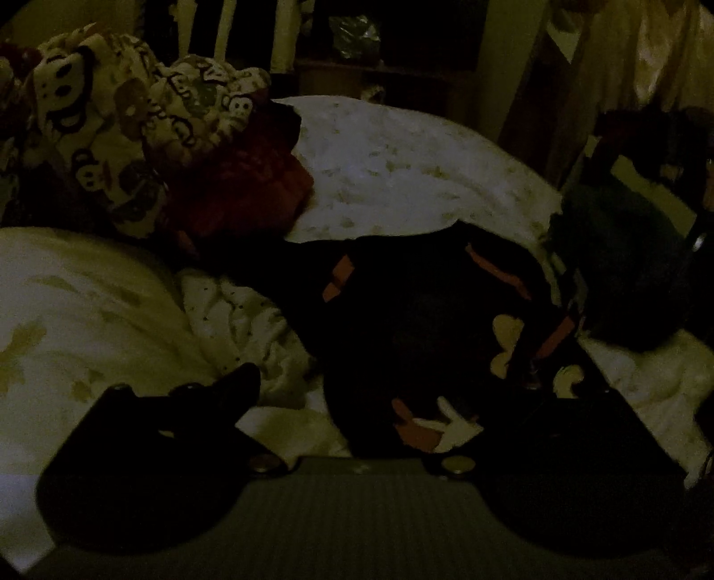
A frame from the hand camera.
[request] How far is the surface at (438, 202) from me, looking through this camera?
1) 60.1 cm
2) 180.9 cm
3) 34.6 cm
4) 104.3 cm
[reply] 1
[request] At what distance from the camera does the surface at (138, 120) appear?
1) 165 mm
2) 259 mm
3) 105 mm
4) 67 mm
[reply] 2
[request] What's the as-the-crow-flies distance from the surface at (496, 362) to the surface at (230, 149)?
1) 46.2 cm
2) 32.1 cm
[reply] 1
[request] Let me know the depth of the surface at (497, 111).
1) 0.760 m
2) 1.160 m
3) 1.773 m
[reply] 3
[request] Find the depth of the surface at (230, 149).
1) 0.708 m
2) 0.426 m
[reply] 2
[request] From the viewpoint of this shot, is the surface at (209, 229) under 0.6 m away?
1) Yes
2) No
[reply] 1
